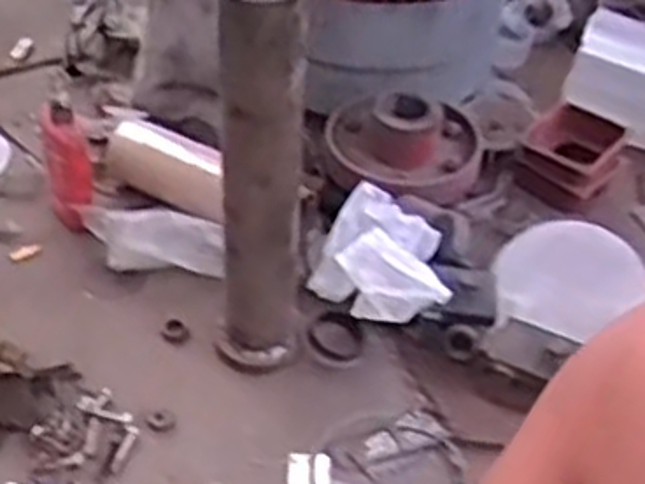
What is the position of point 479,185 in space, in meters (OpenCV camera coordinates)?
(0.209, -0.076, 1.518)

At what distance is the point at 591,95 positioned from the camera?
1.690m

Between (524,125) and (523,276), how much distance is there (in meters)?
0.396

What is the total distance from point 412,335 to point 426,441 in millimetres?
140

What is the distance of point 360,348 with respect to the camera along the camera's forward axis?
49.39 inches

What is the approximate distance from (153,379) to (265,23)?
446 millimetres

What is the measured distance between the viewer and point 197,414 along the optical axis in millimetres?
1170

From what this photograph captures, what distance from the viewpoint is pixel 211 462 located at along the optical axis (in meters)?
1.118

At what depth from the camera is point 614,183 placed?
1532 millimetres

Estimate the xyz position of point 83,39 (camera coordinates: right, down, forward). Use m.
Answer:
(-0.386, -0.327, 1.769)

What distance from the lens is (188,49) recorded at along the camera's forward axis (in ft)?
4.885

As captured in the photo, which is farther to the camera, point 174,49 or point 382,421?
point 174,49

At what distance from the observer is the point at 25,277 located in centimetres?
133.4

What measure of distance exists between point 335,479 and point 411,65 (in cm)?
64.8

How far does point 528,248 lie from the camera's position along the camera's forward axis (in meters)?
1.282

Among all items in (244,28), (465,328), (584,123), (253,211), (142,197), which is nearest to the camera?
(244,28)

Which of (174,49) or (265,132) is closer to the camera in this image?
(265,132)

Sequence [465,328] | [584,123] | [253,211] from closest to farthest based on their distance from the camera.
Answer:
1. [253,211]
2. [465,328]
3. [584,123]

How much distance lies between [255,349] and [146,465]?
0.606ft

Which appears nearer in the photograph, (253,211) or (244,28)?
(244,28)

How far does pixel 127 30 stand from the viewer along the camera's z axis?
1.763m

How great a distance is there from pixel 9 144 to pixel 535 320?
0.761 meters

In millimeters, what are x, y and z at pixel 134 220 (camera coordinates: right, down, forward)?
(-225, -27, 1310)
